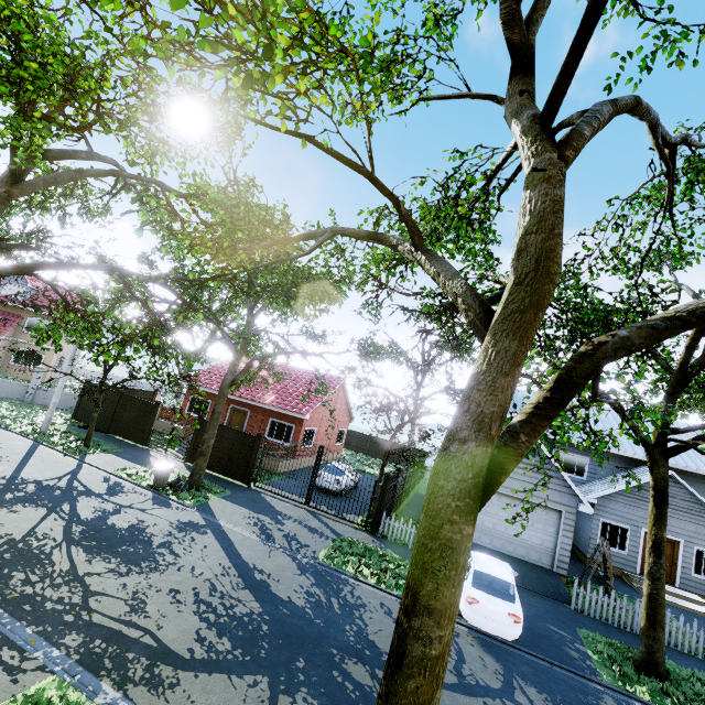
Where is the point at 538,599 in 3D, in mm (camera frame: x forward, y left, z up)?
(12961, -6825, -9093)

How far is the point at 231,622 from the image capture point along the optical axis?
7824 millimetres

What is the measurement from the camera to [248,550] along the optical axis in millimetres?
11352

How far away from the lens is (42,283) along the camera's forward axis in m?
35.5

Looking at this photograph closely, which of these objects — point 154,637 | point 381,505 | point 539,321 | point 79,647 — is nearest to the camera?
point 539,321

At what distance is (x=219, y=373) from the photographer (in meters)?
27.4

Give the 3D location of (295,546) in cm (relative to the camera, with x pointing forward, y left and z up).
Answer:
(1246, 201, -687)

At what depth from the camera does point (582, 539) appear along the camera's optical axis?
1966cm

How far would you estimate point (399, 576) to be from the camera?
12.1 meters

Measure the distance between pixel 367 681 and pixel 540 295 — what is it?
8344 millimetres

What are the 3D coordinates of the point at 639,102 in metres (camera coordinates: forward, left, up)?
(4.93, -4.01, 3.49)

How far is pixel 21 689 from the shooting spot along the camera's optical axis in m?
5.26

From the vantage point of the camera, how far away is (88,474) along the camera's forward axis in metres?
14.3

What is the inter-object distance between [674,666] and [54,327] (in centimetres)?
2182

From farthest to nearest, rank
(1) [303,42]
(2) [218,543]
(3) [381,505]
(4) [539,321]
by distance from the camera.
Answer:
(3) [381,505] → (2) [218,543] → (1) [303,42] → (4) [539,321]

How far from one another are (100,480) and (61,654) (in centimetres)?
931

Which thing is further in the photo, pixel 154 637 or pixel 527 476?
pixel 527 476

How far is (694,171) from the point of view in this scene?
837 centimetres

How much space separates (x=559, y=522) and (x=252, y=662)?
1369cm

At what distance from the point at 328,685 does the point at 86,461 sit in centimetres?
1461

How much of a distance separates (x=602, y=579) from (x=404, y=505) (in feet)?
33.5
